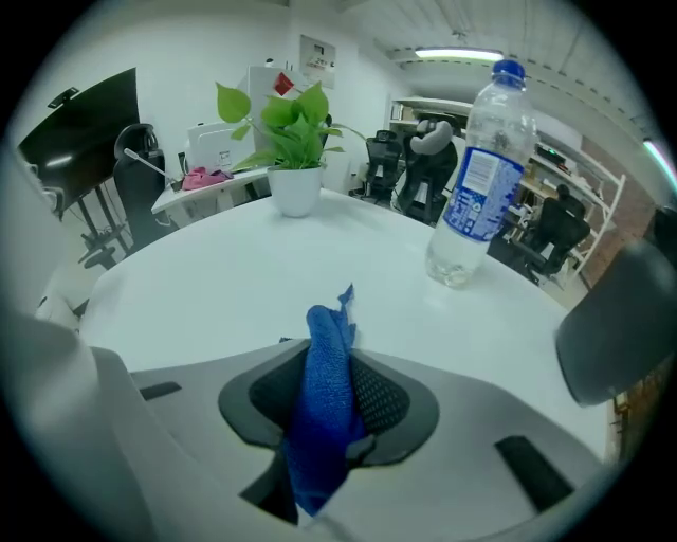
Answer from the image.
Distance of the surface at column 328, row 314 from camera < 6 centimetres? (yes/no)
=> no
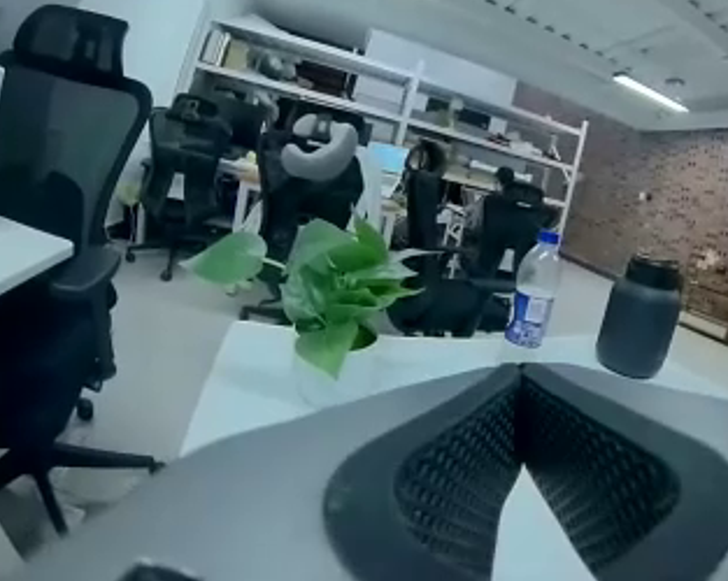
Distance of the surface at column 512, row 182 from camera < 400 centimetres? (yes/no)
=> yes
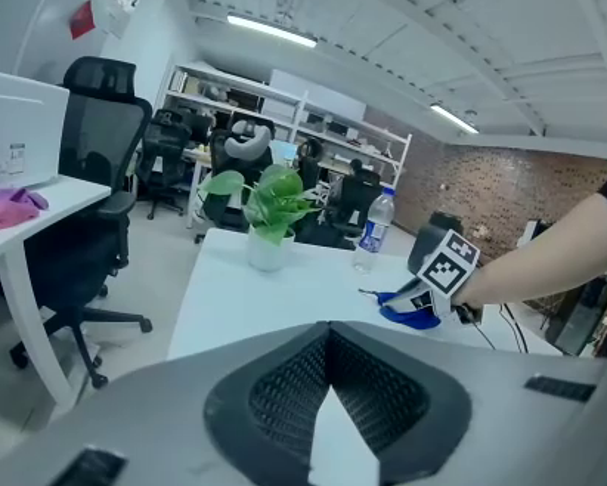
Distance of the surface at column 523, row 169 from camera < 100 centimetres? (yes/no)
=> no
